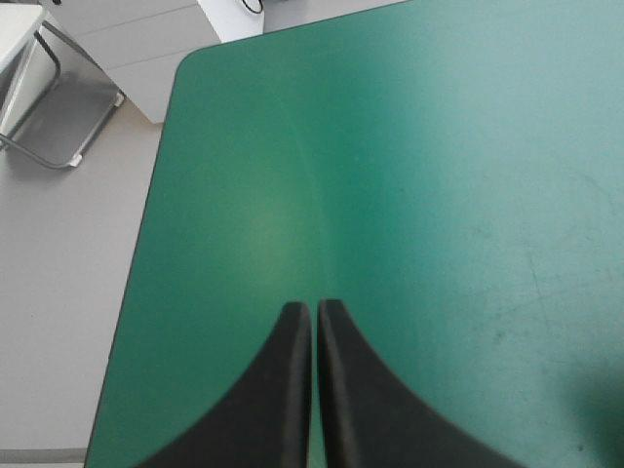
* **the point at column 89, row 358/the point at column 411, row 26 farther from lens:** The point at column 89, row 358
* **the point at column 40, row 354 z-depth:** 1579 millimetres
* **which nearer the point at column 352, row 137 vs the point at column 177, row 38:** The point at column 352, row 137
* **depth reading for the point at column 225, row 233:** 443 millimetres
* **the point at column 156, row 171 camera range:** 506 millimetres
* **measured distance the point at column 40, row 354 to the point at column 352, row 137:** 1542 millimetres
